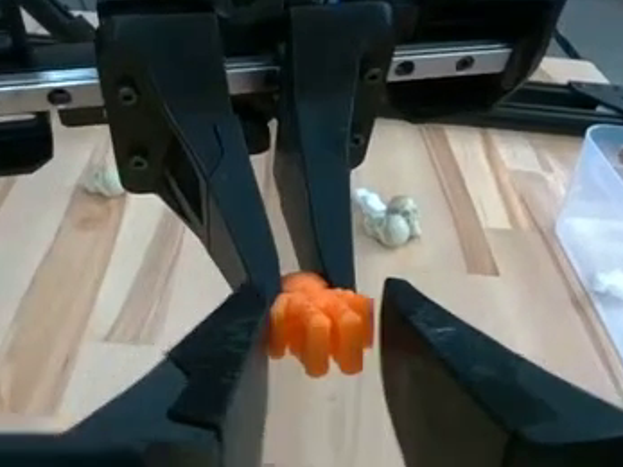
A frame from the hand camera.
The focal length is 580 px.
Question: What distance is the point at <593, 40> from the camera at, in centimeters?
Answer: 325 cm

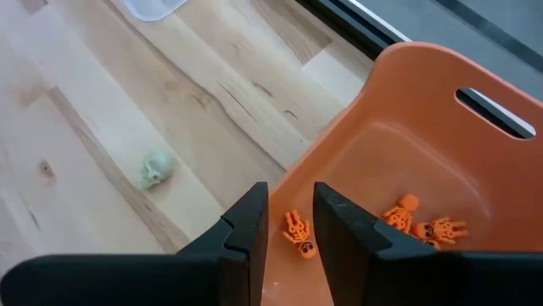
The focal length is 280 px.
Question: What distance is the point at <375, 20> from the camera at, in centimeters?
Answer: 24 cm

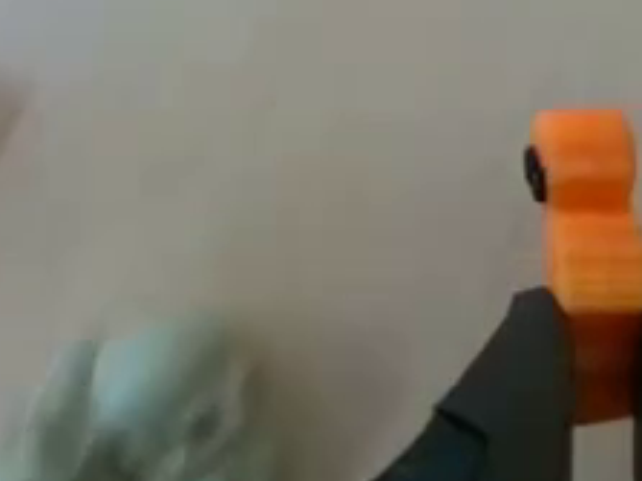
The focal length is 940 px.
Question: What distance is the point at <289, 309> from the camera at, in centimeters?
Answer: 15 cm

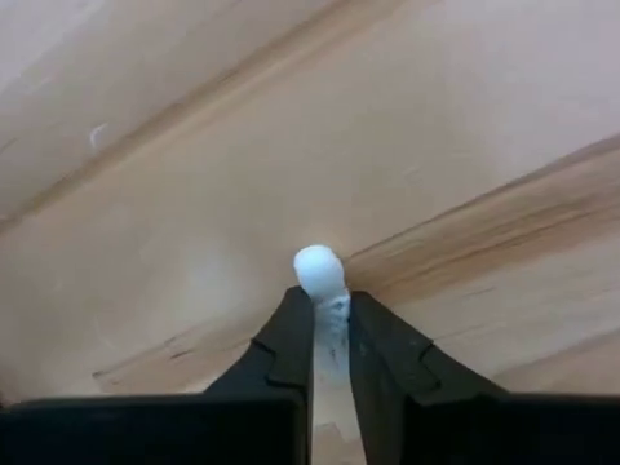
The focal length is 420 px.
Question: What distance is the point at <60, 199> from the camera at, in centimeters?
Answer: 12 cm

